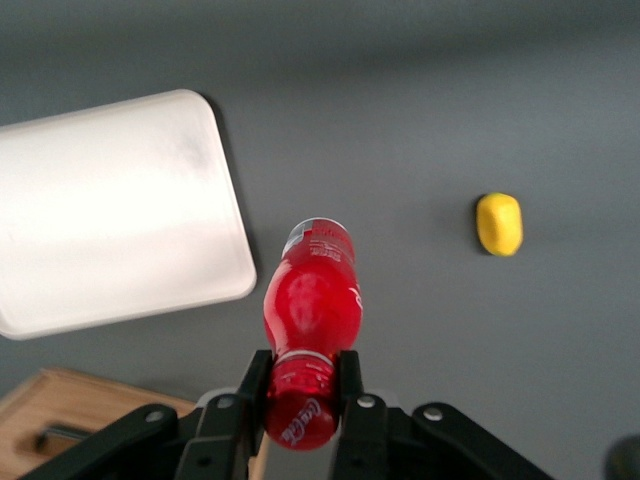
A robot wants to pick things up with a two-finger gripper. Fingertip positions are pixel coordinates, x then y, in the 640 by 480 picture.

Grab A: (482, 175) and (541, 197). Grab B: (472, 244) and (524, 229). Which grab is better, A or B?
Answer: B

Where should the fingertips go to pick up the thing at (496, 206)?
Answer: [[465, 213], [526, 230]]

